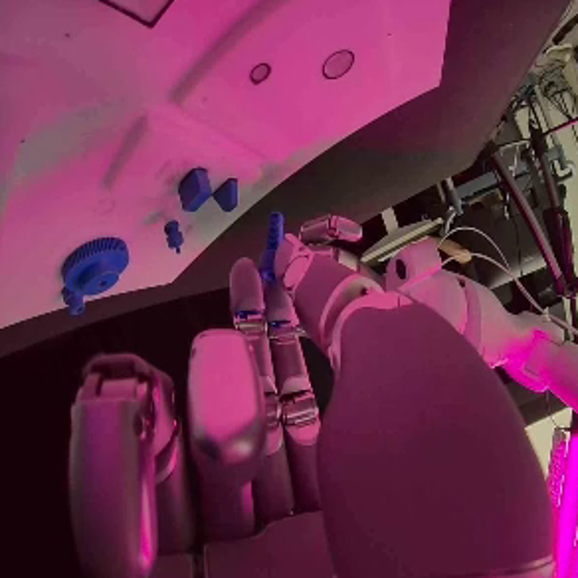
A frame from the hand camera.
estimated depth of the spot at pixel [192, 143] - 16.4 cm
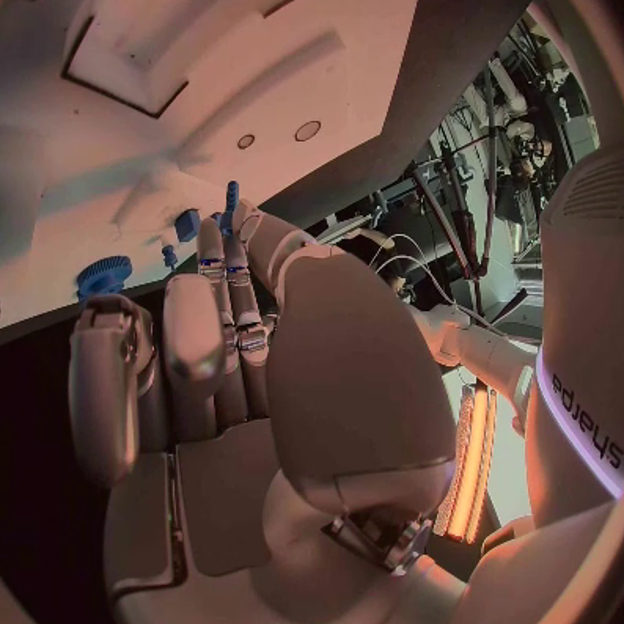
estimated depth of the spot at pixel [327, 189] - 36.0 cm
